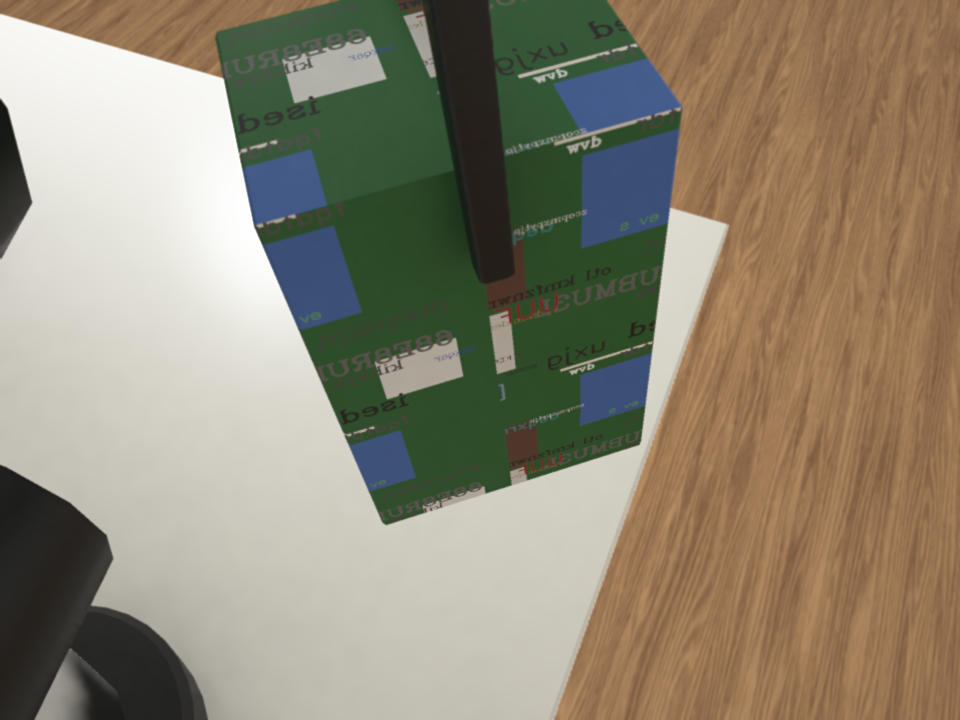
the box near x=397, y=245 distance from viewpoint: 16.0 centimeters.
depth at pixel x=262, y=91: 16.8 centimeters.
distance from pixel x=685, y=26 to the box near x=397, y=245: 237.5 centimeters.
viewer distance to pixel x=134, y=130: 64.6 centimeters.
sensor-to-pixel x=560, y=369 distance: 20.9 centimeters.
